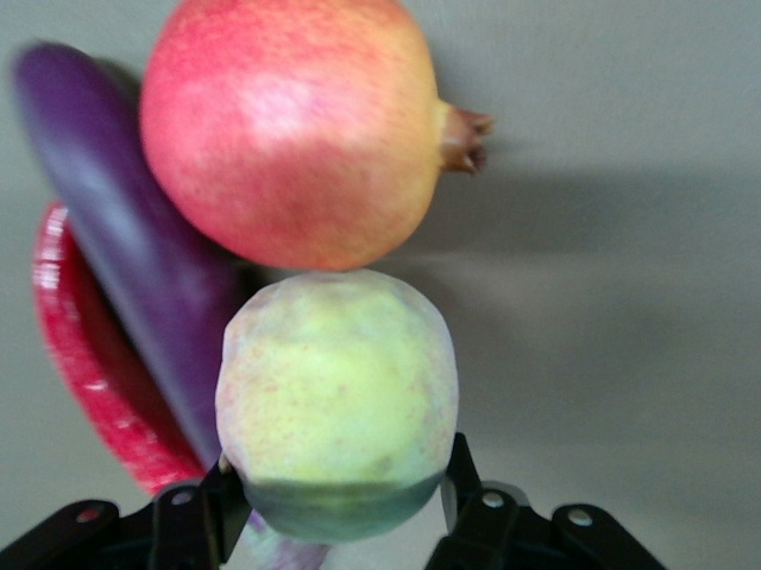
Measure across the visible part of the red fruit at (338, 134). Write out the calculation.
True size ≈ 7.4 cm
Endpoints: (143, 134), (482, 134)
Apparent size = 482 - 143 = 339 px
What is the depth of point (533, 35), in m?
0.140
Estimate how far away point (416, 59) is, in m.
0.094
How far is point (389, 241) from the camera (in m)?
0.103
